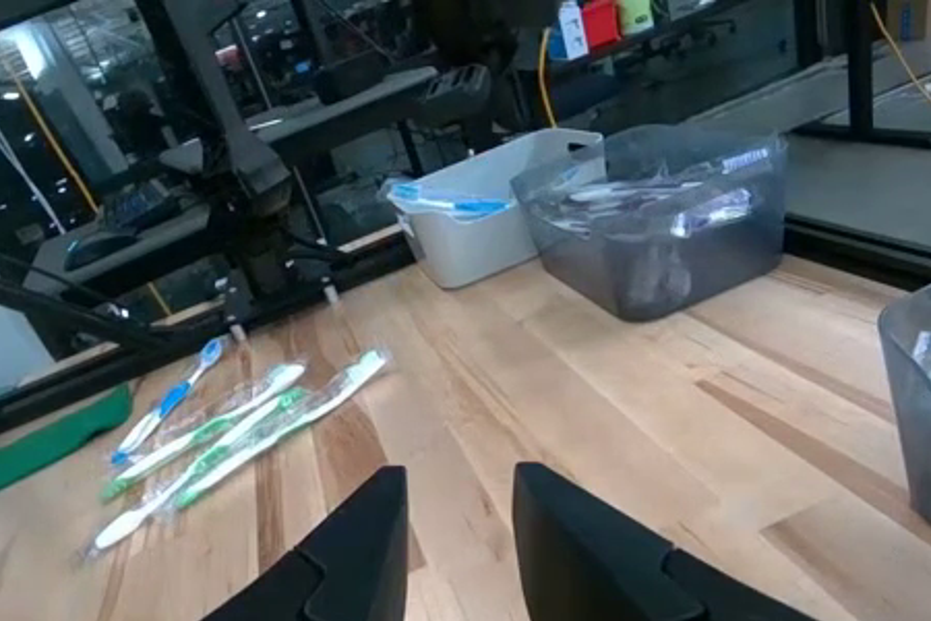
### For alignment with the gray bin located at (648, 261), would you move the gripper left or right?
right

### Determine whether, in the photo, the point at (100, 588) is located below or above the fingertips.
below

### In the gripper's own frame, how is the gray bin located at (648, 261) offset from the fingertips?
right 14.8 cm / down 3.2 cm / forward 34.8 cm

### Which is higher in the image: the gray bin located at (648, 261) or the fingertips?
the gray bin located at (648, 261)

